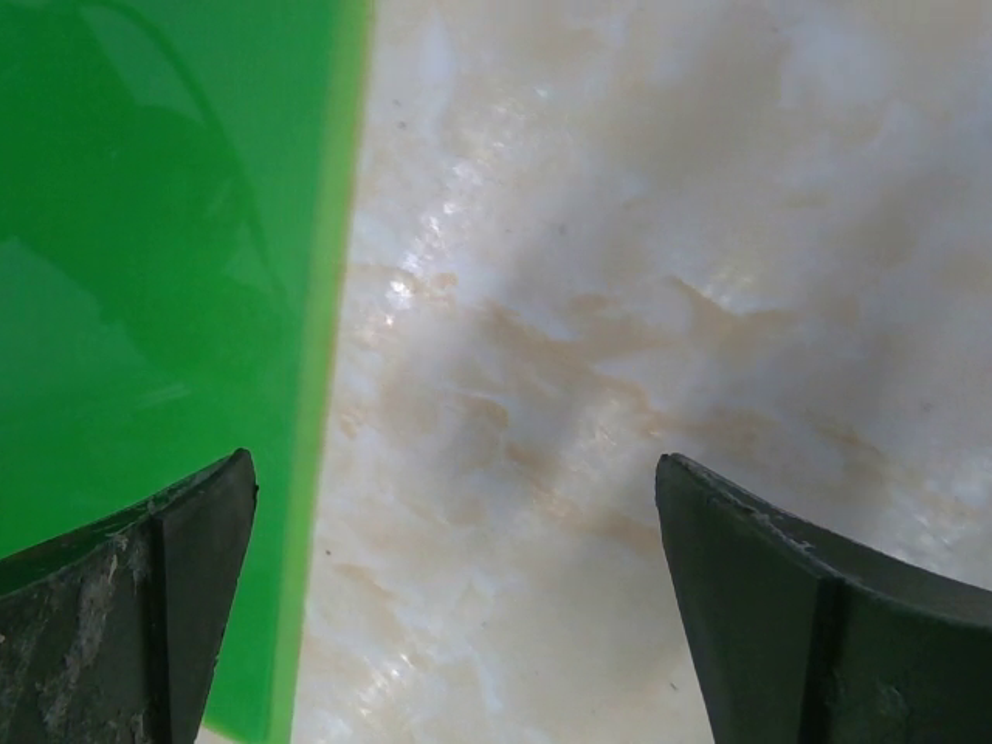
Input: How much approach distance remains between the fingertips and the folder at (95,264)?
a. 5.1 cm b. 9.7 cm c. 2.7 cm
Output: b
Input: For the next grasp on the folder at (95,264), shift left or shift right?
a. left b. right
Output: a
